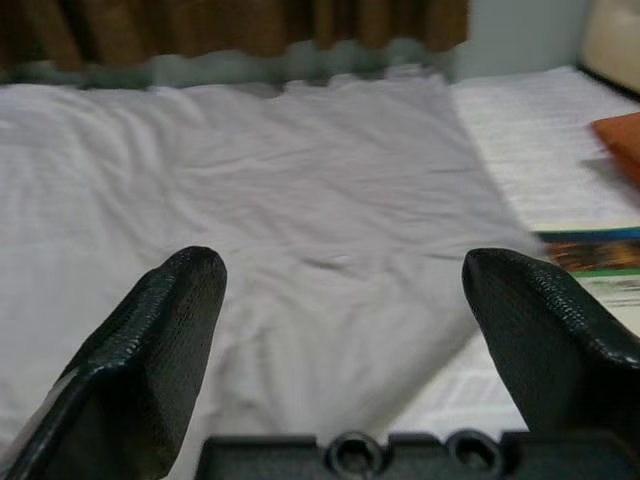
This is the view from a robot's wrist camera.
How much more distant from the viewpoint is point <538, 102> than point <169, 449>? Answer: approx. 33 inches
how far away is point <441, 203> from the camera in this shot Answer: approx. 24 inches
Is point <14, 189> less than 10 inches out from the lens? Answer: no
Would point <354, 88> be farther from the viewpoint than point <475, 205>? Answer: yes
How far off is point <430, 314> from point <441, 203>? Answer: approx. 10 inches
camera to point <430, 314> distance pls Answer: approx. 16 inches
